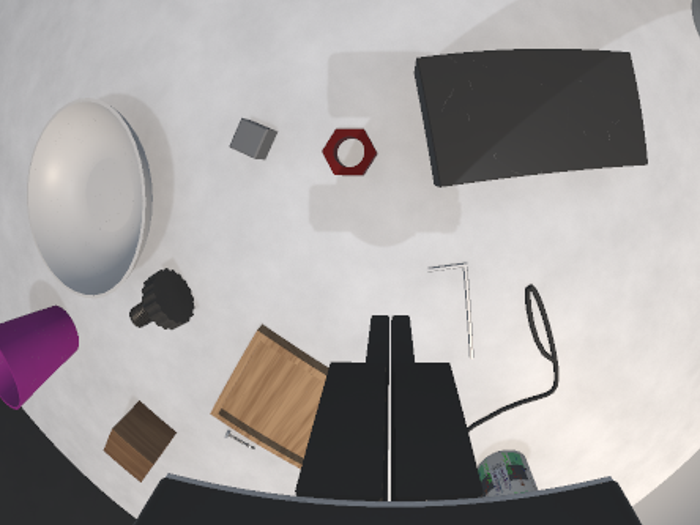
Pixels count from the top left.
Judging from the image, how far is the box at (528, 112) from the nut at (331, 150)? 0.130 meters
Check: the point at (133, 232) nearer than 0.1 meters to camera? no
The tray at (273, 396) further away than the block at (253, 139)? yes
